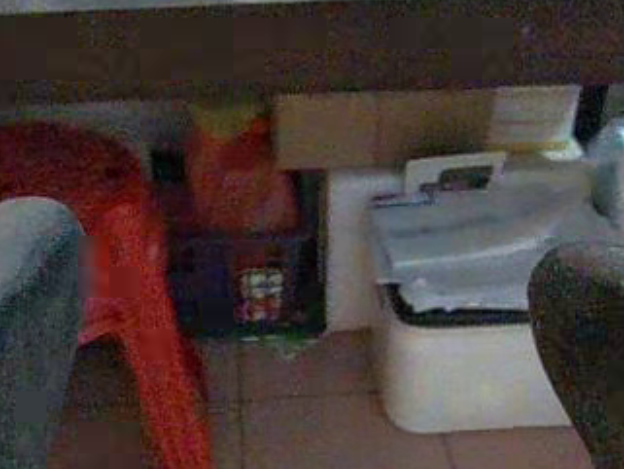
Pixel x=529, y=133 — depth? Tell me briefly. Roughly 116.2 cm.
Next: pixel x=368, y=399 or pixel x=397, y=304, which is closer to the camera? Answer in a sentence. Pixel x=397, y=304 is in front.
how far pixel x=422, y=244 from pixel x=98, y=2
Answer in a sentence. My estimate is 61.5 cm.
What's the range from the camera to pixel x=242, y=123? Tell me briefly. Estimated at 111.4 cm.
